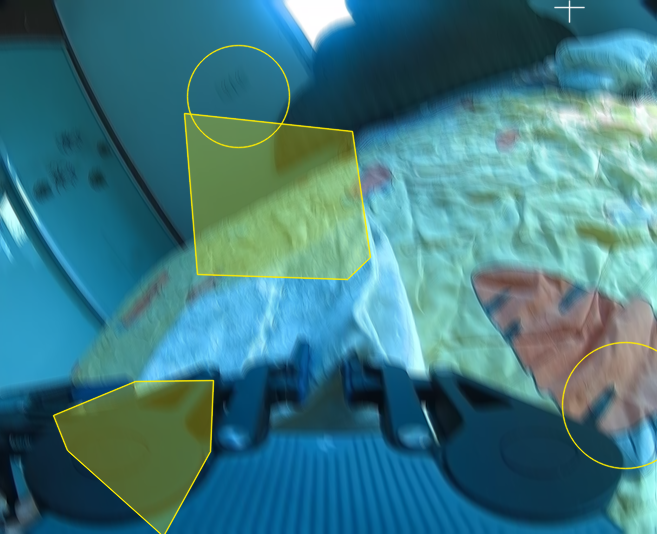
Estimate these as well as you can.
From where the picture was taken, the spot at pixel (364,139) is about one hundred fourteen centimetres away.
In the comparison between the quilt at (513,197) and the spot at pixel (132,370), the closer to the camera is the quilt at (513,197).
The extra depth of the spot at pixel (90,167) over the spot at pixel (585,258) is one hundred centimetres.
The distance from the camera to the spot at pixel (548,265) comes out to eighteen centimetres.
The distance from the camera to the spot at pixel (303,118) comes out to one hundred thirty-seven centimetres.
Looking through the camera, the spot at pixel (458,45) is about one hundred thirteen centimetres away.
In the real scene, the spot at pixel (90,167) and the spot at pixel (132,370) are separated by one hundred thirty-eight centimetres, point to point.
